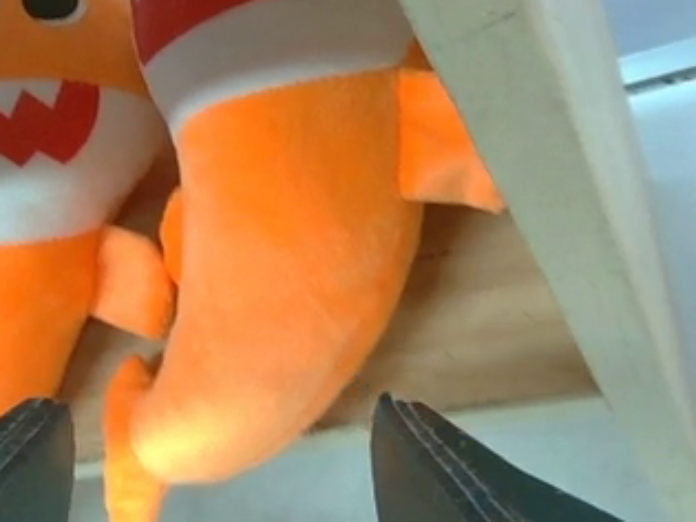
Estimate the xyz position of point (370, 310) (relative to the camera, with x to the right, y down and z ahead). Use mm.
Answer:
(5, 13, 227)

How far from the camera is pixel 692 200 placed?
1.563 feet

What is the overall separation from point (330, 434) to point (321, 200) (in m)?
0.074

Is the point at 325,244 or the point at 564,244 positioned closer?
the point at 564,244

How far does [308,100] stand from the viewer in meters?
0.219

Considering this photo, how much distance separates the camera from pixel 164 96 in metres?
0.237

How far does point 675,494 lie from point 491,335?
107 millimetres

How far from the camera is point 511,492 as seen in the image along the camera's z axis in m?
0.100

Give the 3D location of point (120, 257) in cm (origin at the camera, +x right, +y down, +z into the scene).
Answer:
(-7.5, -0.1, 28.0)

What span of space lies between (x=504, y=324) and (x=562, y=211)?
0.295ft

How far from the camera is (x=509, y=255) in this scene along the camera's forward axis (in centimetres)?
25.5

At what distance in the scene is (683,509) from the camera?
32.5 centimetres

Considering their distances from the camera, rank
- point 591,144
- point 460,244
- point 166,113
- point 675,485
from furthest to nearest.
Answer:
point 675,485
point 460,244
point 166,113
point 591,144

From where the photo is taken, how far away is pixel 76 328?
284mm

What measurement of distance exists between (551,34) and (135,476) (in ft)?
0.581

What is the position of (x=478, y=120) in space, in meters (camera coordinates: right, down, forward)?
(0.019, -0.021, 0.137)

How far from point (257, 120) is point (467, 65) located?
102mm

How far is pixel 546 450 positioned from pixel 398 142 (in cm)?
26.8

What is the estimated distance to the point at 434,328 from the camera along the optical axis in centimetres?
25.4

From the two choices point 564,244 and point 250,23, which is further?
point 250,23

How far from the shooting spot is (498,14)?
4.65 inches

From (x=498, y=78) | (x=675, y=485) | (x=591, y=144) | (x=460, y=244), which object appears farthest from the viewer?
(x=675, y=485)
